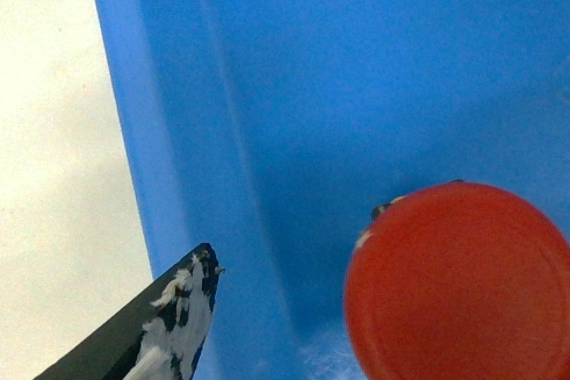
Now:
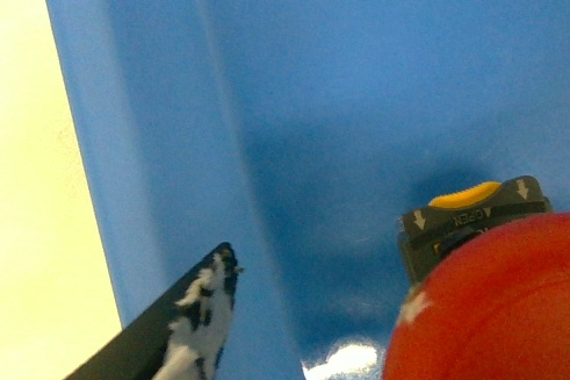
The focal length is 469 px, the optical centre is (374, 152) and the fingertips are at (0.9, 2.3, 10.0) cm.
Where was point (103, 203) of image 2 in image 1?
[150, 213]
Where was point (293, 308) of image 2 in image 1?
[292, 304]
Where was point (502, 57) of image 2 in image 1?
[454, 98]
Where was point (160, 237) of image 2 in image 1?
[192, 241]
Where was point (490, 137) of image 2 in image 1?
[446, 159]
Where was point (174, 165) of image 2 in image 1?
[201, 187]
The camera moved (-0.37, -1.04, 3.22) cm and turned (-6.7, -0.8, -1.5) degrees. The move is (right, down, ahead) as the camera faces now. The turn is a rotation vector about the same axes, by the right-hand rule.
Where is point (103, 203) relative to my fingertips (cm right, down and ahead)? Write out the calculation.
Same point in image 1: (150, 213)
Lens distortion: small
Corrected for the turn = (150, 213) rotated by (6.7, 0.8, 1.5) degrees = (159, 152)
Disparity in x = 159 - 103 = 56 px
Pixels from centre = 159 - 374 = -215 px
Depth = (focal length · move right - pixels from centre · move ahead) / disparity = (469 · (-0.37) - (-215) · 3.22) / 56 = (-173.53 - (-692.3)) / 56 = 518.77 / 56 = 9.3 cm
Right of the camera = (x - centre x) · depth / focal length = (103 - 374) · 9.3 / 469 = -5.4 cm
Down from the camera = (y - centre y) · depth / focal length = (203 - 152) · 9.3 / 469 = 1.0 cm
From the fingertips = (right, down, depth) - fingertips = (-5.4, 1.0, 9.3) - (0.9, 2.3, 10.0) = (-6.3, -1.3, -0.7) cm
If I closed now, would that point be between the fingertips? no
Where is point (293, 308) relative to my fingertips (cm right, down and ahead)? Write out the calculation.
Same point in image 1: (292, 304)
Lens distortion: small
Corrected for the turn = (292, 304) rotated by (6.7, 0.8, 1.5) degrees = (298, 243)
Disparity in y = 243 - 308 = -65 px
Pixels from centre = 243 - 152 = 91 px
Depth = (focal length · move down - pixels from centre · move ahead) / disparity = (469 · (-1.04) - 91 · 3.22) / (-65) = (-487.76 - 293.02) / (-65) = -780.78 / (-65) = 12.0 cm
Right of the camera = (x - centre x) · depth / focal length = (293 - 374) · 12.0 / 469 = -2.1 cm
Down from the camera = (y - centre y) · depth / focal length = (308 - 152) · 12.0 / 469 = 4.0 cm
From the fingertips = (right, down, depth) - fingertips = (-2.1, 4.0, 12.0) - (0.9, 2.3, 10.0) = (-3.0, 1.7, 2.0) cm
If I closed now, would that point be between the fingertips? no
